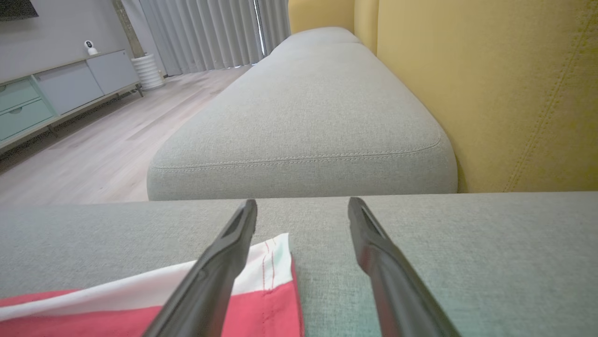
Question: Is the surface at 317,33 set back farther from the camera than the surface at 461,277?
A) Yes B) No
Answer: A

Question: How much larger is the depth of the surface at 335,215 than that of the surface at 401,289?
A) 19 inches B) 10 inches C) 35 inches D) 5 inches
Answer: D

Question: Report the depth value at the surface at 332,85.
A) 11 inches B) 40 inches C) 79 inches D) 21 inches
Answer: D

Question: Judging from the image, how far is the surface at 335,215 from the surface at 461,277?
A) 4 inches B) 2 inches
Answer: A

